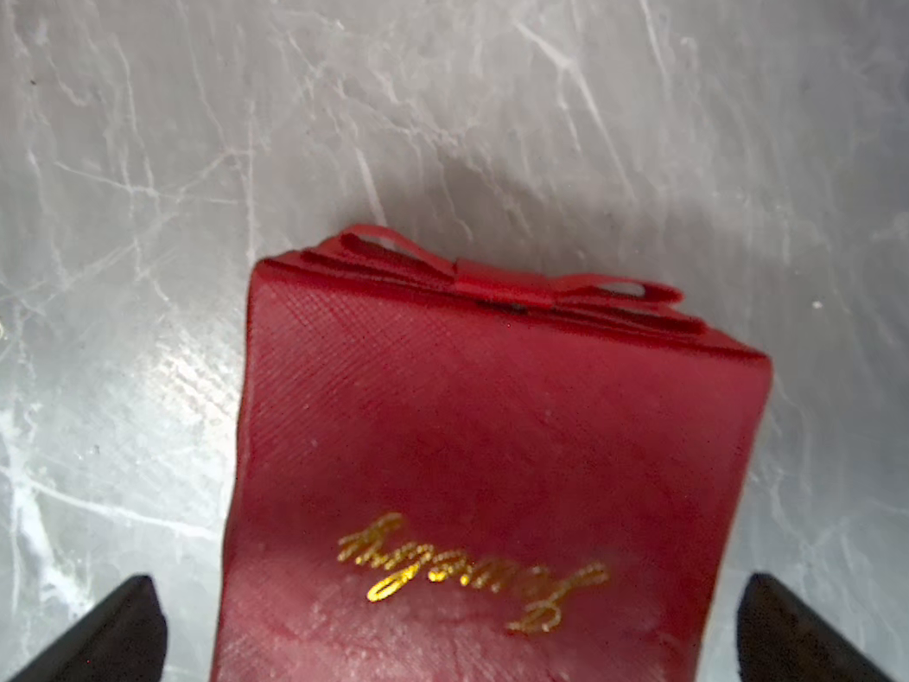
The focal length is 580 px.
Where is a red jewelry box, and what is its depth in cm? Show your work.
Location: (479, 486)
Edge pixels: (235, 483), (716, 582)
Size in pixels = sqrt((716 - 235)**2 + (582 - 483)**2) = 491 px
Real size ~ 8.1 cm
Distance = focal length * real size / size in pixels = 580 * 8.1 / 491 = 9.6 cm
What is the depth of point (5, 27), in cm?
12.2
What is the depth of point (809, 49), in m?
0.12
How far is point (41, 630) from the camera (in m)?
0.14
